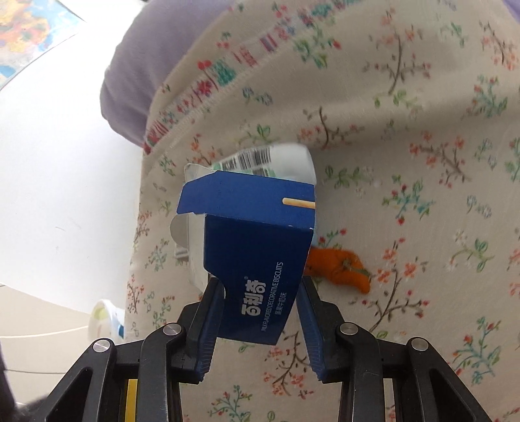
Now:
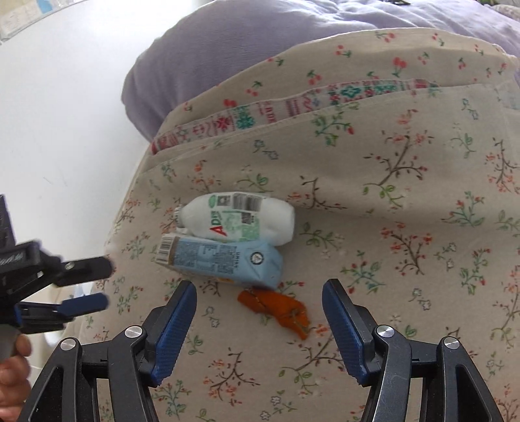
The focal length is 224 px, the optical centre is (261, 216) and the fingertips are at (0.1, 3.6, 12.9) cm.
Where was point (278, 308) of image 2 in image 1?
[326, 265]
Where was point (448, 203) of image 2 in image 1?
[466, 92]
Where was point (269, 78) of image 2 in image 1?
[235, 24]
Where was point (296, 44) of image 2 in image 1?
out of view
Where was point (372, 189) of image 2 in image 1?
[383, 100]
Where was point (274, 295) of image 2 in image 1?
[317, 253]
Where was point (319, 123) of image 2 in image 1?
[302, 48]
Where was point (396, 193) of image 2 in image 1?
[410, 96]
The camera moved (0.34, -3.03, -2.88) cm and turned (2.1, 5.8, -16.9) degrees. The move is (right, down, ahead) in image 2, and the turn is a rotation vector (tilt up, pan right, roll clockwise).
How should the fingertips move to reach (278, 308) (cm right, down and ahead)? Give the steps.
Same point in image 1: (326, 265)
Lens distortion: too large to triangulate
Estimated depth: about 18.7 cm
Right of the camera: about 1.5 cm
Down from the camera: about 8.2 cm
Offset = (right, down, depth) - fingertips = (1.5, 8.2, 18.7) - (0.1, 3.6, 12.9) = (1.4, 4.6, 5.8) cm
Between the fingers? no
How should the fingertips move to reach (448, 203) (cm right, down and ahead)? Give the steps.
Same point in image 1: (466, 92)
Lens distortion: too large to triangulate
Estimated depth: about 14.7 cm
Right of the camera: about 16.6 cm
Down from the camera: about -1.1 cm
Offset = (right, down, depth) - fingertips = (16.6, -1.1, 14.7) - (0.1, 3.6, 12.9) = (16.5, -4.7, 1.8) cm
Between the fingers? no
